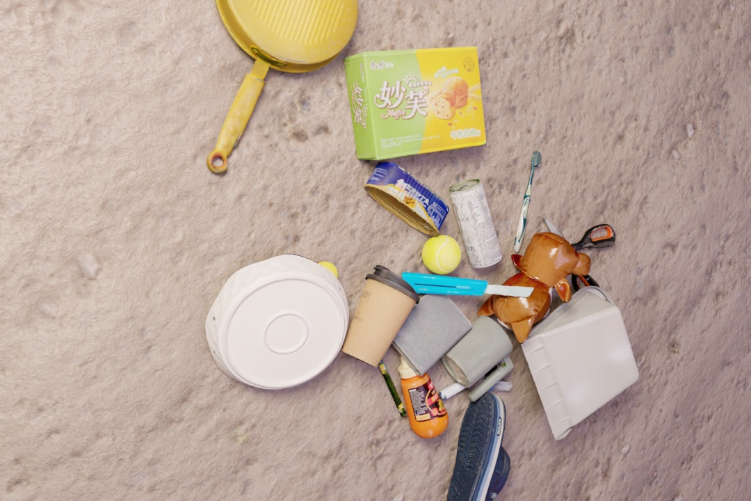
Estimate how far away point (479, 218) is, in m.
1.06
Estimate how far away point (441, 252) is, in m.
1.03
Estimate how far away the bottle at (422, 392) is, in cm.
107.3
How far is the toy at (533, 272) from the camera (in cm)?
113.4
